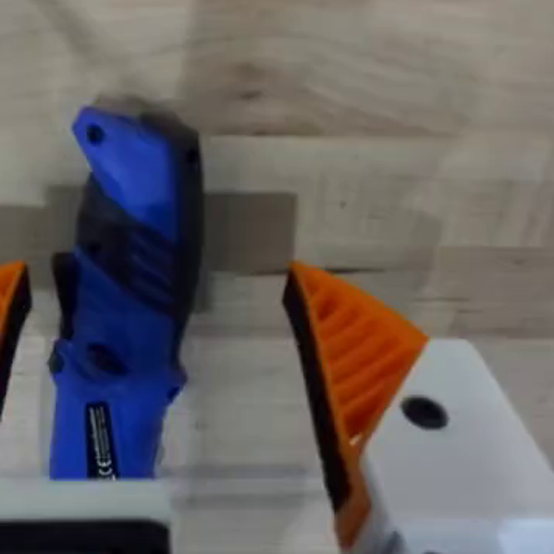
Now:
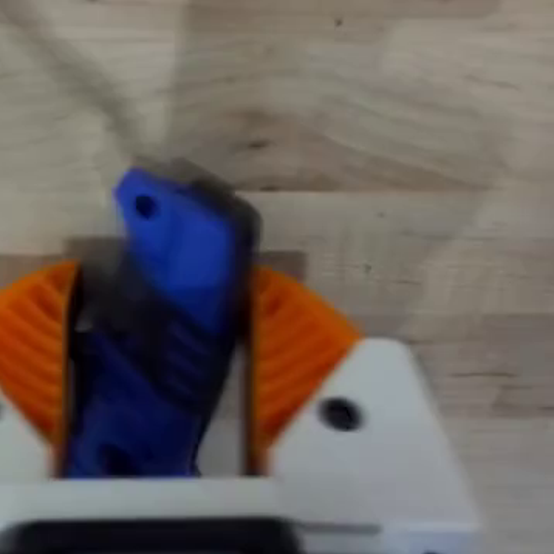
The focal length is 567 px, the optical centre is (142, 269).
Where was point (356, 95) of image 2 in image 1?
[335, 52]
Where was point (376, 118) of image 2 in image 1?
[352, 72]
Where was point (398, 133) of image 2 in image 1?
[370, 86]
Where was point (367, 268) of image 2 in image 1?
[342, 205]
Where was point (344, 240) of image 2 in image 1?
[322, 180]
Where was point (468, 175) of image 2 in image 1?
[429, 124]
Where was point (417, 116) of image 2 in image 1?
[386, 71]
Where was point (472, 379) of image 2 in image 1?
[430, 304]
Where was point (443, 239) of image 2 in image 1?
[407, 179]
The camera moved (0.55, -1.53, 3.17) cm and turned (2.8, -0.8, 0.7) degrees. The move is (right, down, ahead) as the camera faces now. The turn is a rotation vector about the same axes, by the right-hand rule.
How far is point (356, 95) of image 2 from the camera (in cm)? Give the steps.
In image 1: (335, 52)
Lens distortion: small
With the camera's turn undone = (335, 52) rotated by (-2.8, 0.8, -0.7) degrees = (338, 80)
Shift in x = 338 - 356 = -18 px
Pixels from centre = 338 - 142 = 196 px
Depth = (focal length * move right - pixels from centre * move ahead) / shift = (567 * 0.55 - 196 * 3.17) / (-18) = (311.85 - 621.32) / (-18) = -309.47 / (-18) = 17.2 cm
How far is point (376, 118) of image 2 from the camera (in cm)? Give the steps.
In image 1: (352, 72)
Lens distortion: small
With the camera's turn undone = (352, 72) rotated by (-2.8, 0.8, -0.7) degrees = (355, 99)
Shift in x = 355 - 376 = -21 px
Pixels from centre = 355 - 142 = 213 px
Depth = (focal length * move right - pixels from centre * move ahead) / shift = (567 * 0.55 - 213 * 3.17) / (-21) = (311.85 - 675.21) / (-21) = -363.36 / (-21) = 17.3 cm
